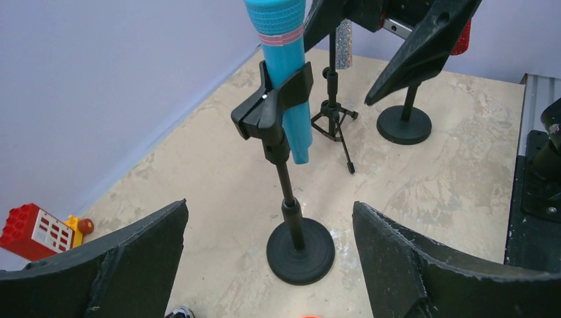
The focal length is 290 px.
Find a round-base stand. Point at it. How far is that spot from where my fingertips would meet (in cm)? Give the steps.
Where the fingertips would meet: at (269, 208), depth ≈ 14.8 cm
Round-base stand: at (300, 267), depth ≈ 42.8 cm
Forward = object depth - fingertip depth = 42.8 - 14.8 = 28.0 cm
Right of the fingertips ≈ 3.2 cm
Down from the fingertips ≈ 13.6 cm
Total distance = √(forward² + right² + down²) = √(28.0² + 3.2² + 13.6²) = 31.3 cm
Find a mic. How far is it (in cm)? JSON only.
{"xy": [275, 14], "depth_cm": 19.4}
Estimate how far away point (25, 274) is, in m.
0.057
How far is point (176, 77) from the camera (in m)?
0.704
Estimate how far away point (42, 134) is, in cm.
50.1
